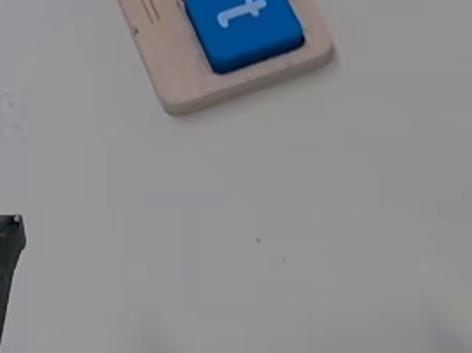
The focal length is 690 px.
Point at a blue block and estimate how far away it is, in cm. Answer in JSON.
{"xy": [243, 20], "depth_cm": 21.0}
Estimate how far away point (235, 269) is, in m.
0.186
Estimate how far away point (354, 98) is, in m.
0.207
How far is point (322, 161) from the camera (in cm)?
19.9
